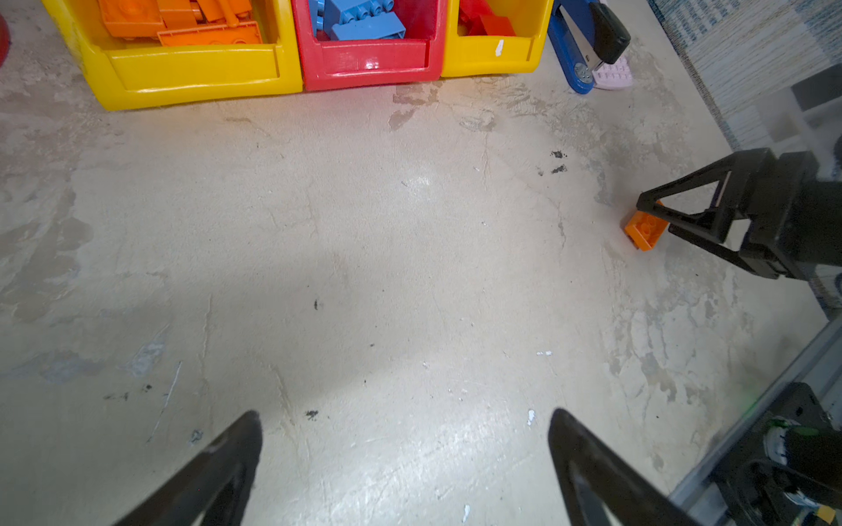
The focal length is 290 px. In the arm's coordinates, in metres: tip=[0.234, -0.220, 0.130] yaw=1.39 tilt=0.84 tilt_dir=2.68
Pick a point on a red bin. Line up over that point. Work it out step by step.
Red bin: pixel (355, 62)
Spot straight below the gripper: (350, 391)
Error right in the picture ≈ -0.014 m
Error up in the picture ≈ 0.221 m
Picture right, in the arm's axes = (cos(yaw), sin(yaw)) = (cos(1.39), sin(1.39)) = (0.180, 0.984)
Picture up, in the arm's axes = (-sin(yaw), cos(yaw)) = (-0.984, 0.180)
Move = error right · picture right + error up · picture up = -0.014 · (0.180, 0.984) + 0.221 · (-0.984, 0.180) = (-0.220, 0.026) m
Goal = tip + move = (0.234, -0.220) + (-0.220, 0.026) = (0.014, -0.194) m
Length of the move = √((-0.220)² + 0.026²) = 0.222 m
Lined up before the move (within 0.02 m)? 0.222 ≥ 0.02, so no
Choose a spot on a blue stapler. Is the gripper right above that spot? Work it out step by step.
Blue stapler: pixel (586, 31)
Spot straight below the gripper: (350, 391)
Error right in the picture ≈ 0.247 m
Error up in the picture ≈ 0.355 m
Picture right, in the arm's axes = (cos(yaw), sin(yaw)) = (cos(1.39), sin(1.39)) = (0.180, 0.984)
Picture up, in the arm's axes = (-sin(yaw), cos(yaw)) = (-0.984, 0.180)
Move = error right · picture right + error up · picture up = 0.247 · (0.180, 0.984) + 0.355 · (-0.984, 0.180) = (-0.305, 0.307) m
Goal = tip + move = (0.234, -0.220) + (-0.305, 0.307) = (-0.071, 0.087) m
Length of the move = √((-0.305)² + 0.307²) = 0.433 m
Lined up (within 0.02 m)? 0.433 ≥ 0.02, so no
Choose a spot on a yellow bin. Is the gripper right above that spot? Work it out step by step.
Yellow bin: pixel (138, 73)
Spot straight below the gripper: (350, 391)
Error right in the picture ≈ -0.140 m
Error up in the picture ≈ 0.171 m
Picture right, in the arm's axes = (cos(yaw), sin(yaw)) = (cos(1.39), sin(1.39)) = (0.180, 0.984)
Picture up, in the arm's axes = (-sin(yaw), cos(yaw)) = (-0.984, 0.180)
Move = error right · picture right + error up · picture up = -0.140 · (0.180, 0.984) + 0.171 · (-0.984, 0.180) = (-0.193, -0.107) m
Goal = tip + move = (0.234, -0.220) + (-0.193, -0.107) = (0.041, -0.327) m
Length of the move = √((-0.193)² + (-0.107)²) = 0.221 m
Lined up (within 0.02 m)? 0.221 ≥ 0.02, so no
